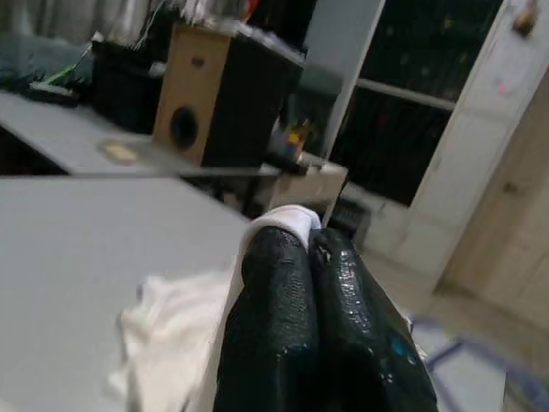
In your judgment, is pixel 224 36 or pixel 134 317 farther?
pixel 224 36

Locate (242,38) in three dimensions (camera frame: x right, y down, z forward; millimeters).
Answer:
(-75, -393, 882)

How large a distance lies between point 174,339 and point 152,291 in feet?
0.229

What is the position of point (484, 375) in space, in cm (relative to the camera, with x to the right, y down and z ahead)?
(27.5, 22.3, 48.4)

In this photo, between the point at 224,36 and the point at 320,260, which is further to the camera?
the point at 224,36

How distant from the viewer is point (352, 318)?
0.061m

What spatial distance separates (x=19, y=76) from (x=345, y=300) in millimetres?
1388

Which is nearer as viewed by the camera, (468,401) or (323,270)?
(323,270)

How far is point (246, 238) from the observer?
9.0 centimetres

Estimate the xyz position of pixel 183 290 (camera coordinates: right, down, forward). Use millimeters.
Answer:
(-102, 95, 413)

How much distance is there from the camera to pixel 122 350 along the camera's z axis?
1.072ft

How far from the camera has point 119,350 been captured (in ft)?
1.072

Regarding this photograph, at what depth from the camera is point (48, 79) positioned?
1.179 meters

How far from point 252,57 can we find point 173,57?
0.209 m

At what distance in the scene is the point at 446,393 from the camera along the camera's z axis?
42.7 cm

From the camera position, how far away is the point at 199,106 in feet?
3.049

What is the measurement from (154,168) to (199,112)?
0.637ft

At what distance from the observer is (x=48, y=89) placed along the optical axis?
108.7 centimetres

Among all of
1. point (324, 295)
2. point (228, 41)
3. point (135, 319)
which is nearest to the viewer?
point (324, 295)

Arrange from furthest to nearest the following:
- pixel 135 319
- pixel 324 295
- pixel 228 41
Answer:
pixel 228 41
pixel 135 319
pixel 324 295

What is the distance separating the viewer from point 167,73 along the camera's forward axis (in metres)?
0.981

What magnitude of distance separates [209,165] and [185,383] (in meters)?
0.716

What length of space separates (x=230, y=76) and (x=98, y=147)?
1.156 feet
